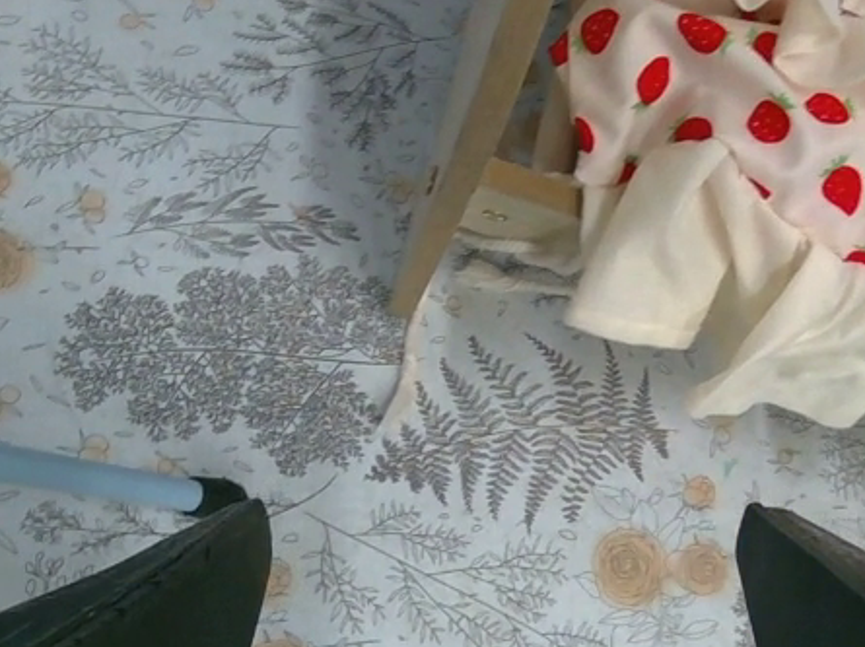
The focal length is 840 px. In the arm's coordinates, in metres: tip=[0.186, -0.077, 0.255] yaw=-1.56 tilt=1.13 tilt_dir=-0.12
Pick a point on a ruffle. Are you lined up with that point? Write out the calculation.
Ruffle: at (848, 344)
Where the gripper would land if lowered vertically: (357, 586)
Gap right in the picture ≈ 0.180 m
Gap up in the picture ≈ 0.094 m
Picture right, in the arm's axes = (cos(yaw), sin(yaw)) = (cos(-1.56), sin(-1.56)) = (0.011, -1.000)
Picture up, in the arm's axes = (-sin(yaw), cos(yaw)) = (1.000, 0.011)
Move = gap right · picture right + gap up · picture up = 0.180 · (0.011, -1.000) + 0.094 · (1.000, 0.011) = (0.096, -0.179) m
New position = tip + move = (0.186, -0.077) + (0.096, -0.179) = (0.282, -0.256) m
Distance to move = √(0.096² + (-0.179)²) = 0.203 m
Lined up (within 0.02 m)? 0.203 ≥ 0.02, so no
